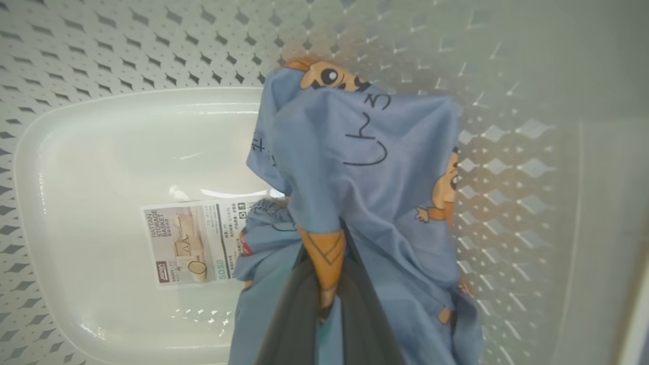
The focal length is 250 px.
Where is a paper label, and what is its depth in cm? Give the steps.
Location: (194, 228)
Edges: (201, 200), (208, 282)
Size in the image = sqrt((208 - 201)**2 + (282 - 200)**2) = 82 px
Physical size ~ 5.5 cm
Distance from the camera = focal length * physical size / size in the image = 250 * 5.5 / 82 = 16.8 cm
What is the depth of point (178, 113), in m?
0.14
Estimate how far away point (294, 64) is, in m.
0.10
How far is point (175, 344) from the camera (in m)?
0.16
